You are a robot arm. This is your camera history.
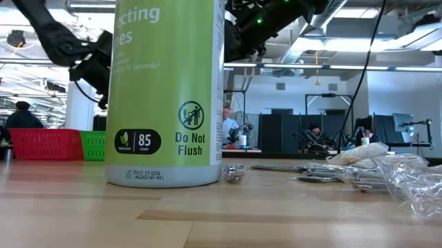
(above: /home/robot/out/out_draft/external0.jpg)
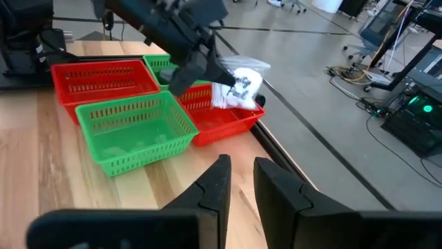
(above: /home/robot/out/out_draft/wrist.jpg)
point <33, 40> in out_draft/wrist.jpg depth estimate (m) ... 0.37
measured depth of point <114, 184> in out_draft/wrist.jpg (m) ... 0.32
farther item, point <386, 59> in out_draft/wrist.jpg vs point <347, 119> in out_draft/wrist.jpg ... point <386, 59> in out_draft/wrist.jpg
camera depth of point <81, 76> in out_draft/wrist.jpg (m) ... 0.41
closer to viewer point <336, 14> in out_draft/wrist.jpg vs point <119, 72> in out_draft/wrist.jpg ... point <119, 72> in out_draft/wrist.jpg
